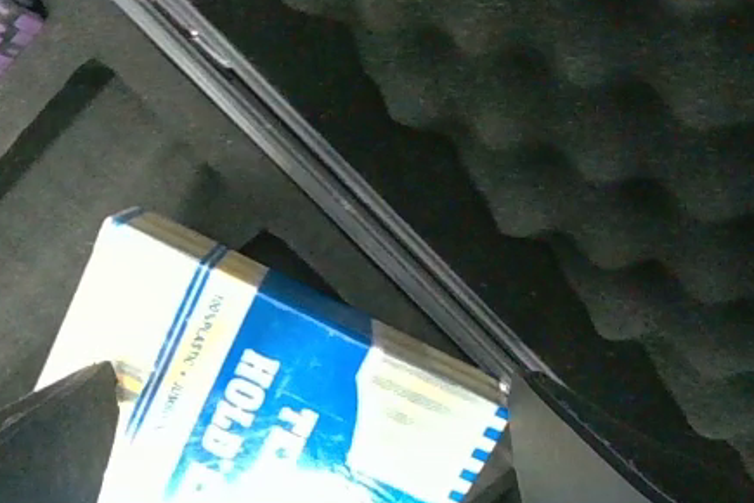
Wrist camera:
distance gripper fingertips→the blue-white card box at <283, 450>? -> Approx. 1.6 cm.
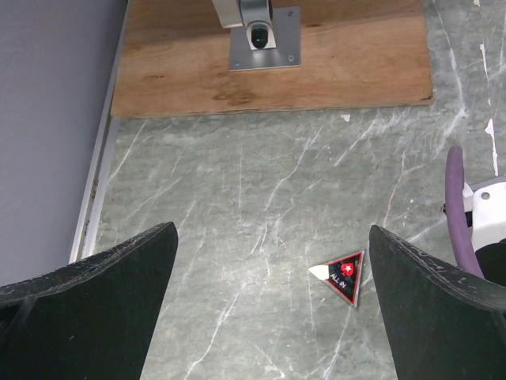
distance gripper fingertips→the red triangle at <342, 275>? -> Approx. 26.3 cm.
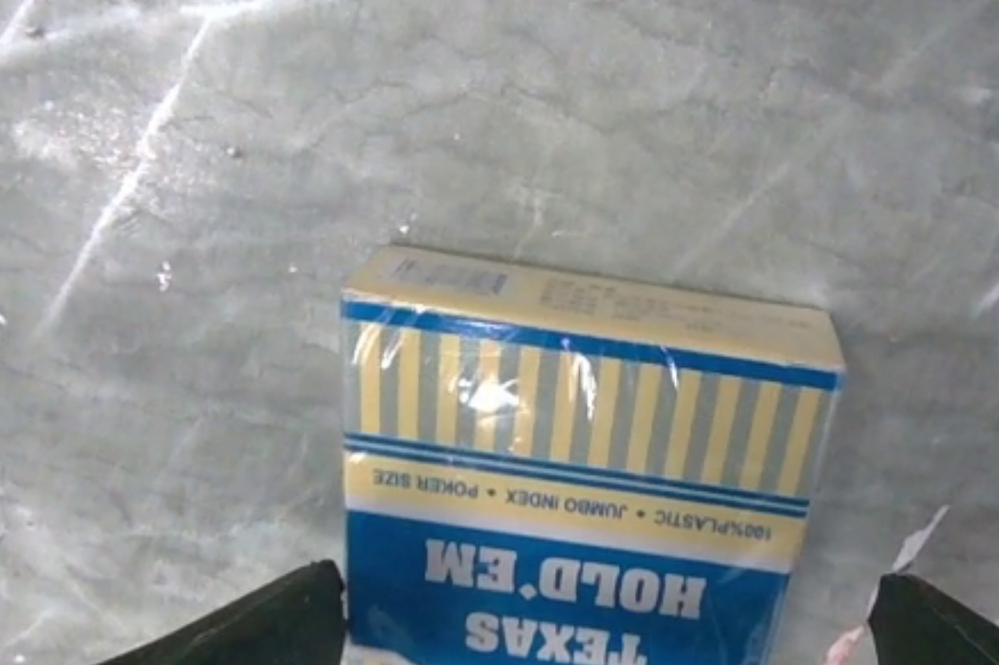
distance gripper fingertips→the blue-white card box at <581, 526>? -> Approx. 1.9 cm.
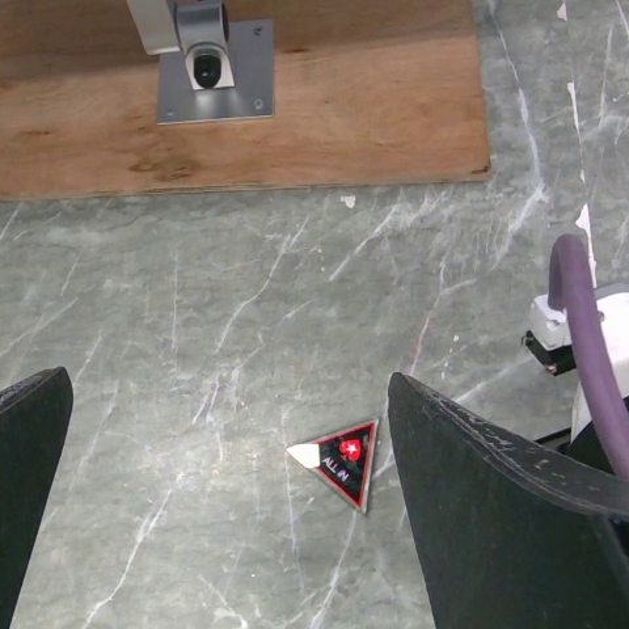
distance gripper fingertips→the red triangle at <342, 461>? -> Approx. 26.7 cm.
